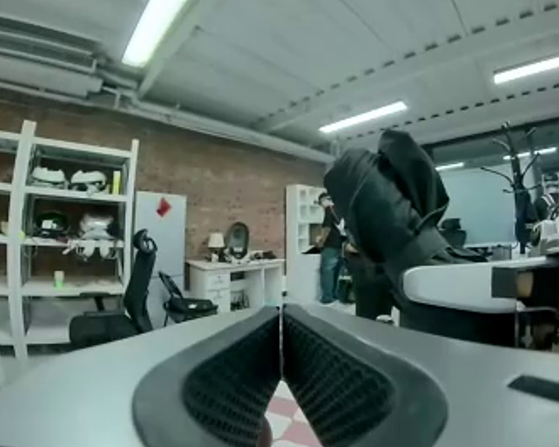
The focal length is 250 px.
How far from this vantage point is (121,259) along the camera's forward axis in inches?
87.46

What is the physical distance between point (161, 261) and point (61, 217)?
103.4cm

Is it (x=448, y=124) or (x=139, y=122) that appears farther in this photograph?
(x=448, y=124)

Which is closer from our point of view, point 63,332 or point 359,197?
point 359,197

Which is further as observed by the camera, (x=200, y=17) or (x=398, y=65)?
(x=398, y=65)

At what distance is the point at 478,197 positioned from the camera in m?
3.633

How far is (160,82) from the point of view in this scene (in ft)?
8.323

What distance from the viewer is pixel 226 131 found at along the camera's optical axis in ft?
10.669

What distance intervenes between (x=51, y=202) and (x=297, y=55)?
2960 millimetres

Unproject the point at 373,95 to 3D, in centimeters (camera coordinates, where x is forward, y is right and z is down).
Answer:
(304.0, 128.5, -169.7)

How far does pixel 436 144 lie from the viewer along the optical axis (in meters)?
4.113

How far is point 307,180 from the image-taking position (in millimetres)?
4819

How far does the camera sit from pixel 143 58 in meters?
1.611

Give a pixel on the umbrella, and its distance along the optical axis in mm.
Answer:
[390, 215], 208 mm

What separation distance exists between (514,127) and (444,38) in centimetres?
263.4

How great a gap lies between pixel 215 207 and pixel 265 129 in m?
1.433

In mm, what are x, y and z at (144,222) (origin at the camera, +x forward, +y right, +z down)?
(2346, -1308, 22)

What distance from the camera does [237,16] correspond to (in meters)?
1.645
